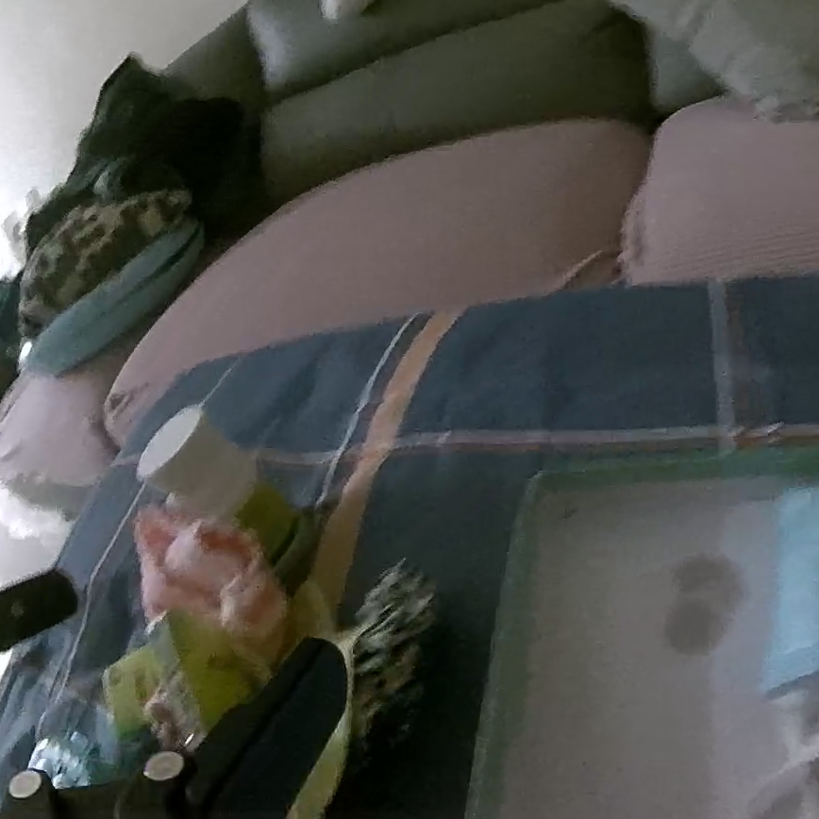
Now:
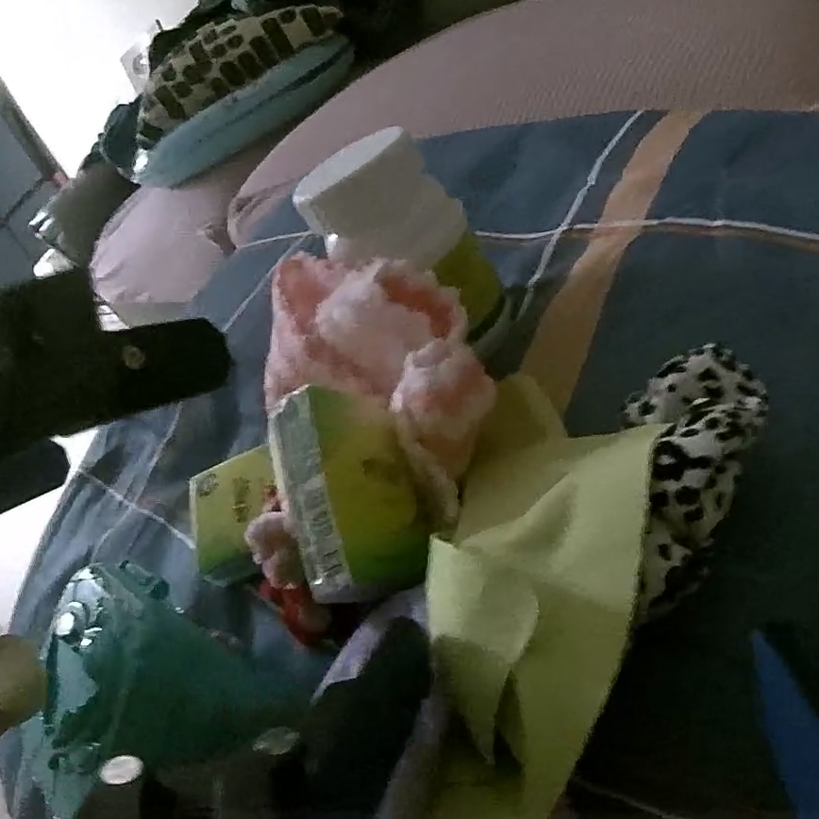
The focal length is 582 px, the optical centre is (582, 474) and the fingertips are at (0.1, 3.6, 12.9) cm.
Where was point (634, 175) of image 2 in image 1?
[392, 396]
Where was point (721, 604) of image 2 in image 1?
[435, 732]
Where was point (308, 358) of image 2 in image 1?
[166, 584]
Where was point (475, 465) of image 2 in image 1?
[284, 648]
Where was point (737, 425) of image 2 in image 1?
[403, 623]
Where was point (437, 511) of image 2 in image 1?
[258, 685]
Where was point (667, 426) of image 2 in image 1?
[367, 626]
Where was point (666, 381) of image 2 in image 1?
[375, 591]
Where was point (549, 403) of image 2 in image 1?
[324, 602]
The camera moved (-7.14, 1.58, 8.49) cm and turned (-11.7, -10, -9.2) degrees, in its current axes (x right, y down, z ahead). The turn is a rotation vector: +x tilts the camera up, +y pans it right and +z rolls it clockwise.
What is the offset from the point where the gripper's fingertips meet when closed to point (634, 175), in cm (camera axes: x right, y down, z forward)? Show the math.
Match in image 1: (392, 396)
Lens distortion: too large to triangulate
Estimated depth ≈ 27.6 cm
Right of the camera ≈ 2.8 cm
Down from the camera ≈ -15.7 cm
From the fingertips = (right, down, depth) - fingertips = (2.8, -15.7, 27.6) - (0.1, 3.6, 12.9) = (2.7, -19.3, 14.7) cm
Between the fingers? no
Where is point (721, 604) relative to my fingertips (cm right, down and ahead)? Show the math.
Match in image 1: (435, 732)
Lens distortion: too large to triangulate
Estimated depth ≈ 15.5 cm
Right of the camera ≈ 3.9 cm
Down from the camera ≈ 3.6 cm
From the fingertips = (right, down, depth) - fingertips = (3.9, 3.6, 15.5) - (0.1, 3.6, 12.9) = (3.8, 0.0, 2.6) cm
Between the fingers? no
